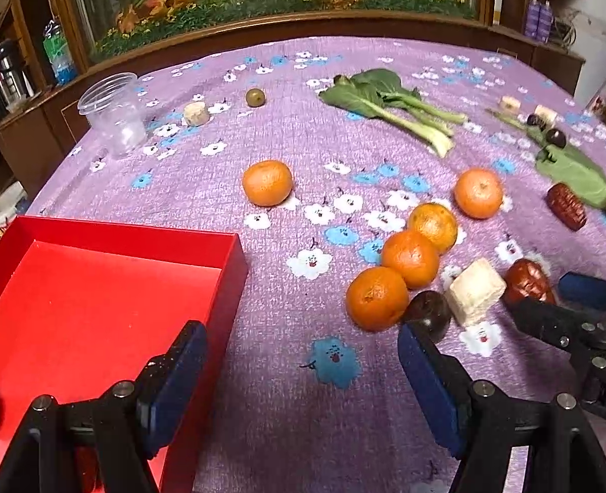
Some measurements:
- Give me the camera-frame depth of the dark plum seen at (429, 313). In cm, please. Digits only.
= 14.1
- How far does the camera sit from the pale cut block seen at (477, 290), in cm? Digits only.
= 13.9
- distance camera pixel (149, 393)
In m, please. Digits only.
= 0.074
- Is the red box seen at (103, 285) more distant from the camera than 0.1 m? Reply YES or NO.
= YES
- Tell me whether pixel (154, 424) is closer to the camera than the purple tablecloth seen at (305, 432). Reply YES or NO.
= YES
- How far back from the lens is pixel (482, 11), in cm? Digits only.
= 90.9
